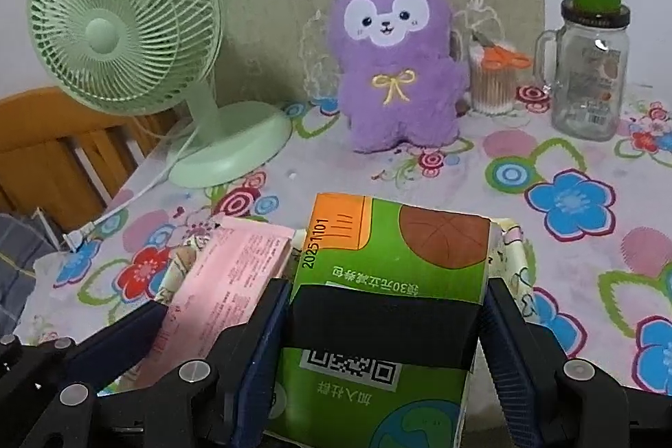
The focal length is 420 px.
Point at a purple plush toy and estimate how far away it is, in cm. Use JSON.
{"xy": [402, 84], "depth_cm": 41.8}
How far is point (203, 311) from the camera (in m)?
0.14
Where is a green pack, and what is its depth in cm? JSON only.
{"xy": [390, 416], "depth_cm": 8.8}
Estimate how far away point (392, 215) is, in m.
0.12
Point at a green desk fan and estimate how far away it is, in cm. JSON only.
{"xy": [123, 9], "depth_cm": 29.1}
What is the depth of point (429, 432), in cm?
8.5
